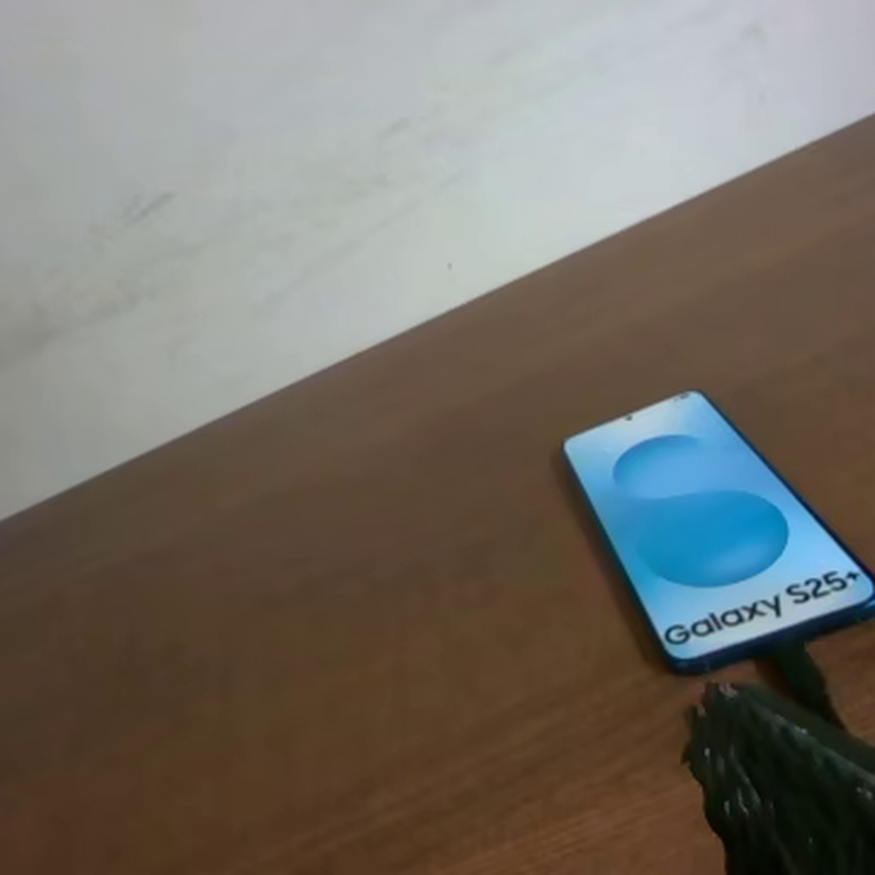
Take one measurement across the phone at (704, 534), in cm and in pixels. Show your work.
True size: about 7.6 cm
Endpoints: (624, 575), (792, 491)
Size in the image = sqrt((792 - 624)^2 + (575 - 491)^2) = 188 px
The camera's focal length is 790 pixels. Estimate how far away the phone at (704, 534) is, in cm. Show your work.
Distance from the camera = focal length * true size / size in the image = 790 * 7.6 / 188 = 31.9 cm
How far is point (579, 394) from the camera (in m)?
0.455
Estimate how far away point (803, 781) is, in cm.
8.1
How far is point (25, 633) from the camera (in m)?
0.489
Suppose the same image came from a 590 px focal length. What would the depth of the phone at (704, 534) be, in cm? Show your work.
Distance from the camera = focal length * true size / size in the image = 590 * 7.6 / 188 = 23.9 cm
